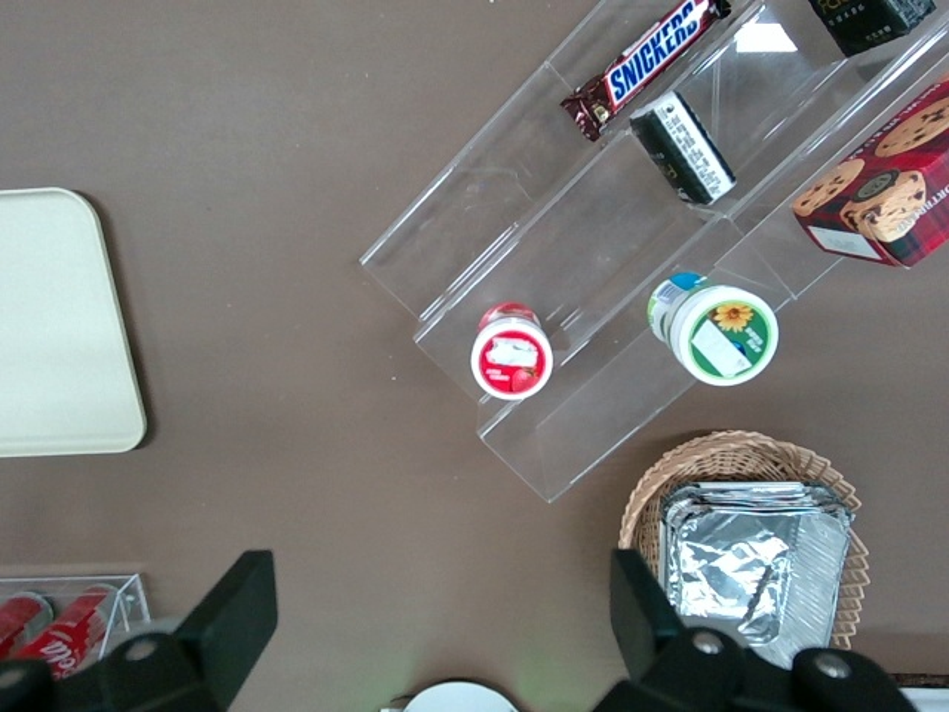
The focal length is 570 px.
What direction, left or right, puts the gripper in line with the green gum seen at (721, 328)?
right

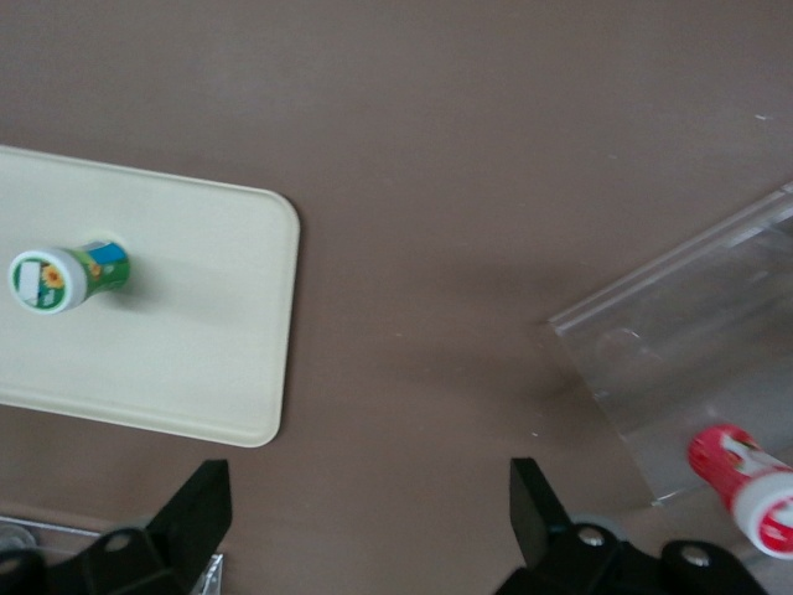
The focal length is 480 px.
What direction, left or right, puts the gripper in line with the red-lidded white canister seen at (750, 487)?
right

